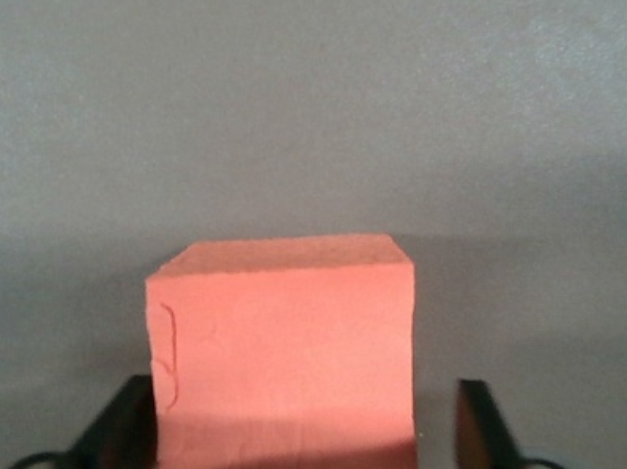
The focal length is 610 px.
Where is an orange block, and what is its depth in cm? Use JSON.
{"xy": [281, 336], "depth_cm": 12.7}
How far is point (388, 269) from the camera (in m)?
0.128
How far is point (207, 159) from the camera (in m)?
0.181
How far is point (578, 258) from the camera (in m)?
0.188
